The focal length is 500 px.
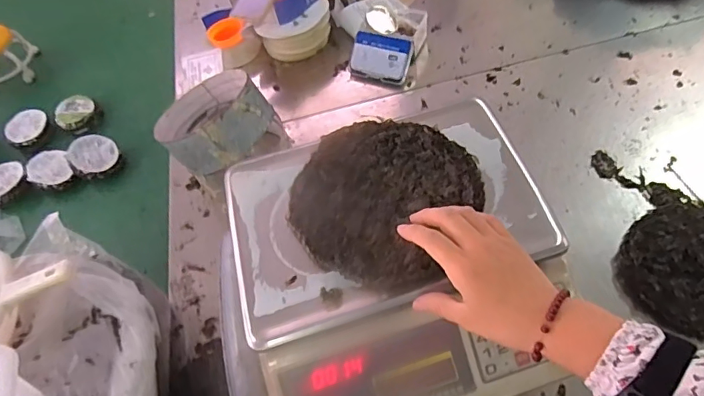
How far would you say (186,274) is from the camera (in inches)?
34.43

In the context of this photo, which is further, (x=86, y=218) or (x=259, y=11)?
(x=86, y=218)

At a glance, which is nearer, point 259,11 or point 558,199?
point 558,199

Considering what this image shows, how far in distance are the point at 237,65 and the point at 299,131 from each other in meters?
0.284

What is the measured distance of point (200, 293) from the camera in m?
0.850

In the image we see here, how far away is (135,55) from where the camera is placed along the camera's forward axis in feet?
7.579

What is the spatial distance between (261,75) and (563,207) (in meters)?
0.741

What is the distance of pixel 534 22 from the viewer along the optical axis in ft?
3.715

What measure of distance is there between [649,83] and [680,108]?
0.278 feet

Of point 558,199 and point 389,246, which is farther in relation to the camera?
point 558,199

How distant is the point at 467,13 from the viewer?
3.866ft

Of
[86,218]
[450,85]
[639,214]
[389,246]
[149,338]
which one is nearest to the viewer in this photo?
[389,246]

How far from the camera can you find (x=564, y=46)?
41.88 inches

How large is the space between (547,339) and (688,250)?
0.538 m

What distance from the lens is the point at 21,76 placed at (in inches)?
96.37

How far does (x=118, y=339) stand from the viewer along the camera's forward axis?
64.2 cm

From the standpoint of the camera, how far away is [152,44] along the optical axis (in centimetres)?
240.0

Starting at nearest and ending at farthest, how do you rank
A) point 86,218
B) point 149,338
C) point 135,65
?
1. point 149,338
2. point 86,218
3. point 135,65

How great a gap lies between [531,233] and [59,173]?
1945 millimetres

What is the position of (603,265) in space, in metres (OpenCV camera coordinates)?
(0.404, 0.107, 0.771)

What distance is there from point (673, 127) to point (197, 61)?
961 millimetres

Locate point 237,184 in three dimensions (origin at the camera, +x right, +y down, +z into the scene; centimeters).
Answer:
(-13.0, -1.6, 59.2)

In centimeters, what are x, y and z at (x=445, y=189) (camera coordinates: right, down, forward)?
(9.8, -0.9, 51.2)
